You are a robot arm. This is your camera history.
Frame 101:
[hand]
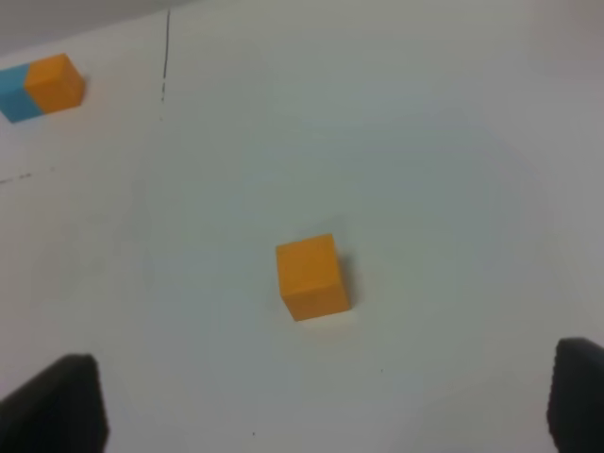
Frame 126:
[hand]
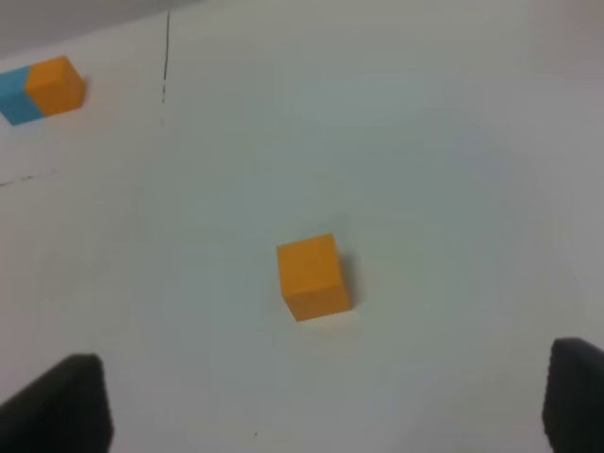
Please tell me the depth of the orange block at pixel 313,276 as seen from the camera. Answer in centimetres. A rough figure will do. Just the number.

32

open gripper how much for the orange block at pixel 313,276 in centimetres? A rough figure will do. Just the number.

4

